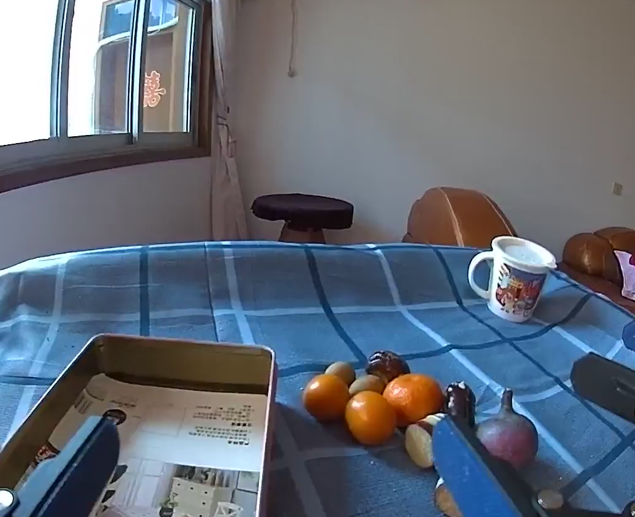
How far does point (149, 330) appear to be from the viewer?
356 millimetres

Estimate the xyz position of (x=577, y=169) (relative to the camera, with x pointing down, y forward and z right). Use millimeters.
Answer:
(-701, 2214, 1889)

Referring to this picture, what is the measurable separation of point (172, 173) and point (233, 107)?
32.29 inches

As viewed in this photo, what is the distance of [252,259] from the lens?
461mm

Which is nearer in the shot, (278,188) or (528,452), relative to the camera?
(528,452)

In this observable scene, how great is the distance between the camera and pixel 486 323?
47.0cm

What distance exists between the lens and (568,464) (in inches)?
8.61

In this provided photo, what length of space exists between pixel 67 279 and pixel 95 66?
1.481 meters

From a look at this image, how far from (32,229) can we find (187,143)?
1293 mm

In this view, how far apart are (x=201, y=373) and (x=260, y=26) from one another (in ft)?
8.909

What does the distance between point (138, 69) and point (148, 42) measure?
0.281 m

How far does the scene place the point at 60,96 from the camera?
1.111 m

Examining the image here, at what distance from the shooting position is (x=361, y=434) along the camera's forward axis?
23.9 cm

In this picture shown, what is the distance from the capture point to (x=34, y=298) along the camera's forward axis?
34.1 cm

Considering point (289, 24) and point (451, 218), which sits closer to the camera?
point (451, 218)

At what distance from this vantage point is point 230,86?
7.567ft

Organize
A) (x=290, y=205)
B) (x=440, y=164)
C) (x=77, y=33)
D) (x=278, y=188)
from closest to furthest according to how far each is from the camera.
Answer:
(x=77, y=33)
(x=290, y=205)
(x=440, y=164)
(x=278, y=188)

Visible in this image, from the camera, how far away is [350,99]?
2.403 metres

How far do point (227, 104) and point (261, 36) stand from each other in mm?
604

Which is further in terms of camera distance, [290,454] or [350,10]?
[350,10]

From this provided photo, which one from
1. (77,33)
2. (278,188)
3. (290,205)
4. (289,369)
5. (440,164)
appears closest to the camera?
(289,369)

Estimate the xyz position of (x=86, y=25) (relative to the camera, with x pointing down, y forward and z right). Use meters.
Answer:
(-1.065, 1.189, -0.938)

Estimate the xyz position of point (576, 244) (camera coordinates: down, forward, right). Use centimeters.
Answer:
(-16.6, 219.2, 181.4)
